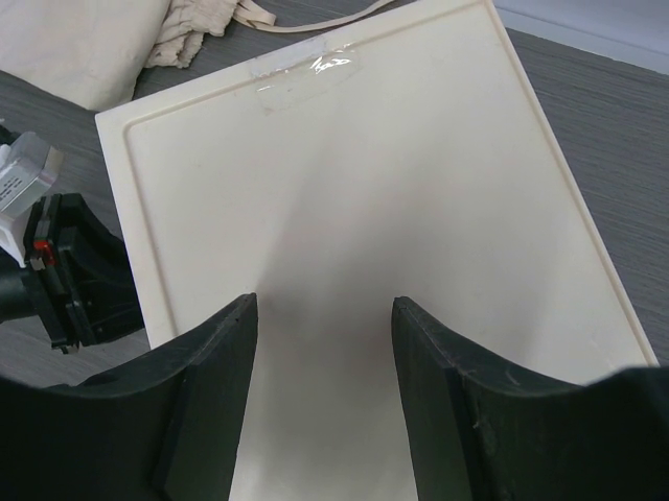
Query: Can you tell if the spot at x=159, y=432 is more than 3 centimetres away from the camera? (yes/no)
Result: Yes
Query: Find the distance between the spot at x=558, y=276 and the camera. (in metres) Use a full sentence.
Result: From where the picture was taken, the spot at x=558, y=276 is about 0.153 metres away.
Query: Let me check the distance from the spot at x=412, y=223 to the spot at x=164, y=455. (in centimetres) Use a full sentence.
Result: The actual distance between the spot at x=412, y=223 and the spot at x=164, y=455 is close to 11.8 centimetres.
